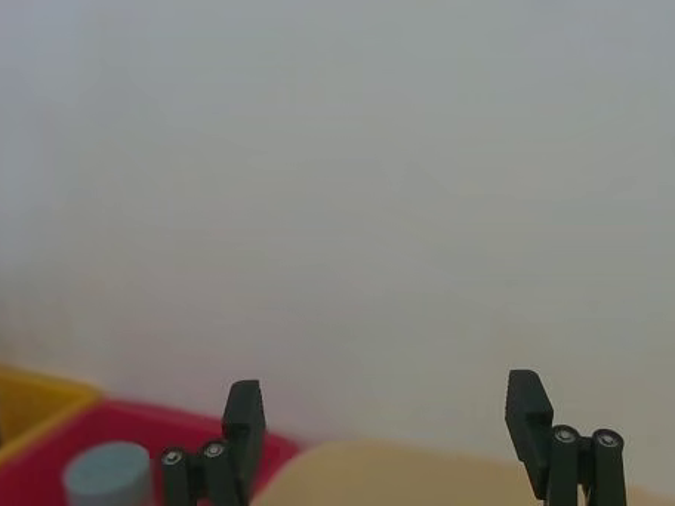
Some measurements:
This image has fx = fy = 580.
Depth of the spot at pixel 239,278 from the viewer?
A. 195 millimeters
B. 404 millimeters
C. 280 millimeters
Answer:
B. 404 millimeters
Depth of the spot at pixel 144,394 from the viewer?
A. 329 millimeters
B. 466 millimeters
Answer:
B. 466 millimeters
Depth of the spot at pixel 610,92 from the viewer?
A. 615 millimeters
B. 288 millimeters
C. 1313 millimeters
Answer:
B. 288 millimeters
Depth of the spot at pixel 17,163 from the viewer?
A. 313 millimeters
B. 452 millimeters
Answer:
B. 452 millimeters
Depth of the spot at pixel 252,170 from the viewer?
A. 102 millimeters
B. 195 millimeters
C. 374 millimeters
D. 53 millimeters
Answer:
C. 374 millimeters
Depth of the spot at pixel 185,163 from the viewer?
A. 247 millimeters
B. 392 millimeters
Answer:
B. 392 millimeters
